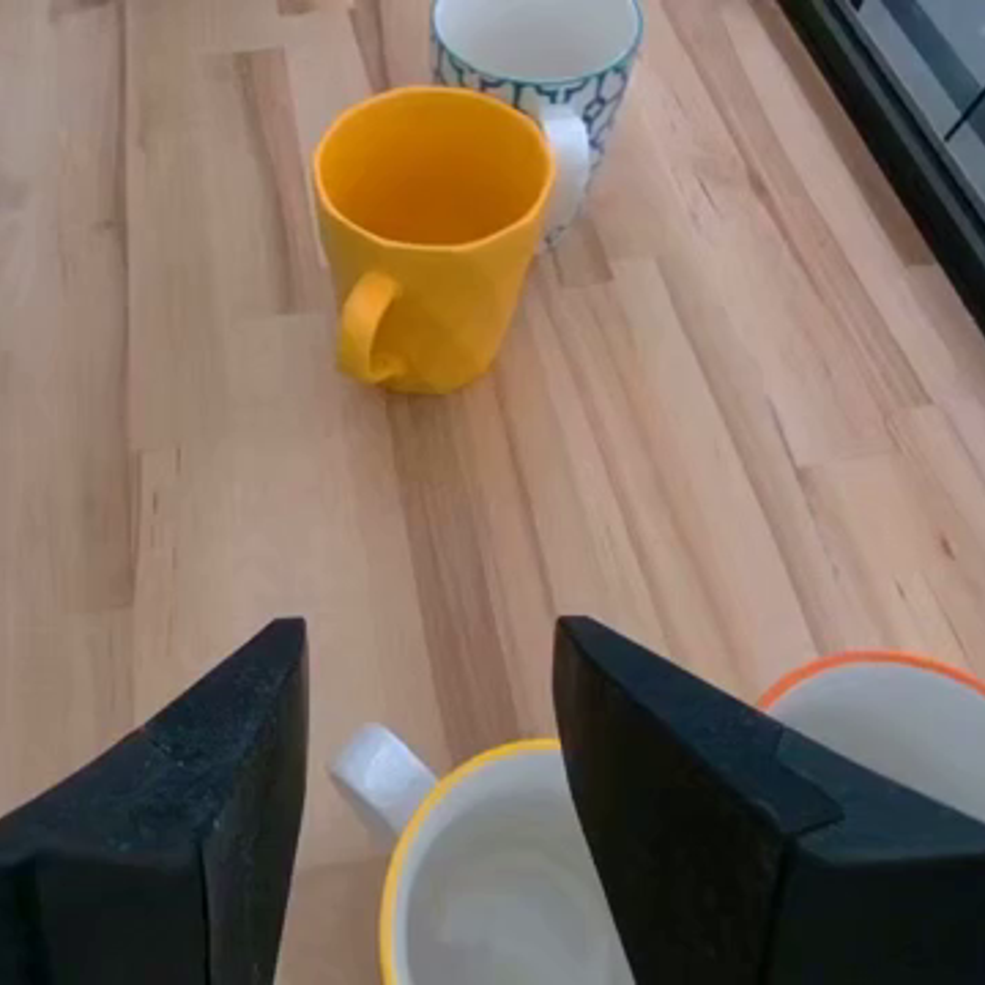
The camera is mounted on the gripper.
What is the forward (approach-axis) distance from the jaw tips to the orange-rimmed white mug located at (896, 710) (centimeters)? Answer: 9.7 cm in the pointing direction.
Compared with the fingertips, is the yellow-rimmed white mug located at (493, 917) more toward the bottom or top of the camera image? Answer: The yellow-rimmed white mug located at (493, 917) is closer to the bottom edge than the fingertips.
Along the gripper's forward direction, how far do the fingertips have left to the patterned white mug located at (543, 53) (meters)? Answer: Close to 0.299 m.
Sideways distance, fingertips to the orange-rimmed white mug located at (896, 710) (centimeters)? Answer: 12.6 cm right or so.
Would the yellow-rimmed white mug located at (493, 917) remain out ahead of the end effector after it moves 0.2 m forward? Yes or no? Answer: No.
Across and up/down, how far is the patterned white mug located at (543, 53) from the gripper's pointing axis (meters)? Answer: In the tool frame, pointing the fingers straight at the patterned white mug located at (543, 53) calls for a shift of 0.060 m right and 0.098 m up.
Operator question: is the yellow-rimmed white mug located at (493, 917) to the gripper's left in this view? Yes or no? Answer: No.
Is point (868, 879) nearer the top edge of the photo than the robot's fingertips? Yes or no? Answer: No.
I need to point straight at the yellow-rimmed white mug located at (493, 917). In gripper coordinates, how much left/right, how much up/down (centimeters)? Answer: It's 2.6 cm right and 14.6 cm down in the gripper's frame.
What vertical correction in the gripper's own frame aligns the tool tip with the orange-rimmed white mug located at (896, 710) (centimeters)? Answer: The up/down move of the end effector in its own frame that lines it up with the orange-rimmed white mug located at (896, 710) is 7.6 cm down.
